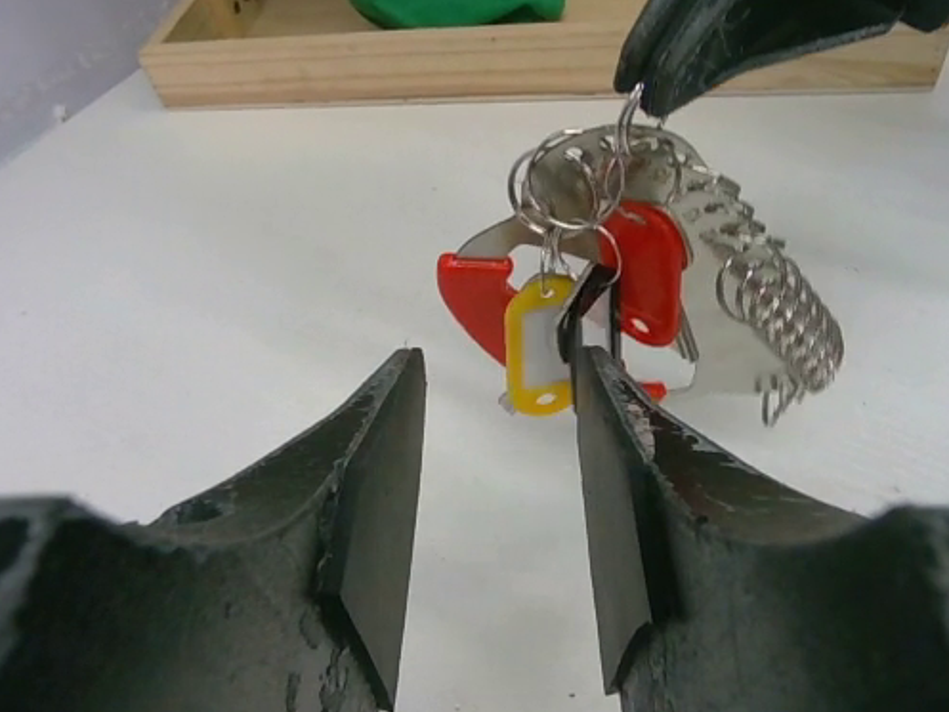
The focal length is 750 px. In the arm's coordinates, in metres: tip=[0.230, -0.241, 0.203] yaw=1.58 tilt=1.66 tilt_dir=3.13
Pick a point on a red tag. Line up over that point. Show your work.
Red tag: at (652, 268)
Where the gripper would land: (580, 661)
Error right in the image ≈ 0.034 m
Error up in the image ≈ 0.031 m
Image right, in the arm's axes = (cos(yaw), sin(yaw)) = (cos(1.58), sin(1.58)) = (-0.009, 1.000)
Image up, in the arm's axes = (-sin(yaw), cos(yaw)) = (-1.000, -0.009)
Move = error right × image right + error up × image up = 0.034 × (-0.009, 1.000) + 0.031 × (-1.000, -0.009) = (-0.031, 0.034) m
Target = tip + move = (0.230, -0.241) + (-0.031, 0.034) = (0.199, -0.207) m
Length of the move = √((-0.031)² + 0.034²) = 0.046 m
Already lined up (within 0.02 m)? 0.046 ≥ 0.02, so no
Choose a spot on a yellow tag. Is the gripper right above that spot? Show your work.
Yellow tag: at (541, 348)
Where the gripper would land: (580, 661)
Error right in the image ≈ 0.006 m (measured in the arm's xy plane; from this camera angle, the point appears left of the landing spot)
Error up in the image ≈ 0.021 m
Image right, in the arm's axes = (cos(yaw), sin(yaw)) = (cos(1.58), sin(1.58)) = (-0.009, 1.000)
Image up, in the arm's axes = (-sin(yaw), cos(yaw)) = (-1.000, -0.009)
Move = error right × image right + error up × image up = 0.006 × (-0.009, 1.000) + 0.021 × (-1.000, -0.009) = (-0.021, 0.006) m
Target = tip + move = (0.230, -0.241) + (-0.021, 0.006) = (0.209, -0.235) m
Length of the move = √((-0.021)² + 0.006²) = 0.022 m
Lined up (within 0.02 m)? 0.022 ≥ 0.02, so no
